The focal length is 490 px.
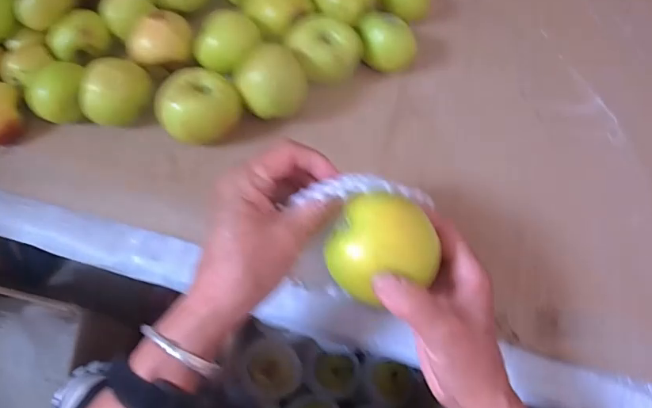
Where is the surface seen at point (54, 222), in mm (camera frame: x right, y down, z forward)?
(-244, 10, 390)

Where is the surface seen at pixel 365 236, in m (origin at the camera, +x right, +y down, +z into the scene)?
(0.022, 0.018, 0.269)

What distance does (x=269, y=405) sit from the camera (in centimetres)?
60.6

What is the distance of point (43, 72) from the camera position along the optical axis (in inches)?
15.38

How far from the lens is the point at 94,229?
388 mm

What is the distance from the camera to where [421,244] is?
0.901ft

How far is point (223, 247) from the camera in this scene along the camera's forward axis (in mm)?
266

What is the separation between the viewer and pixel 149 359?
254 mm

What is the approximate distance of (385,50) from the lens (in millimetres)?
459

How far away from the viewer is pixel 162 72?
41.9 cm

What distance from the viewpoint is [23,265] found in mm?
666

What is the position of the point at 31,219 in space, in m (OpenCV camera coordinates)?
(-0.268, 0.006, 0.388)

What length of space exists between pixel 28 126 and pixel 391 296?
0.372 meters
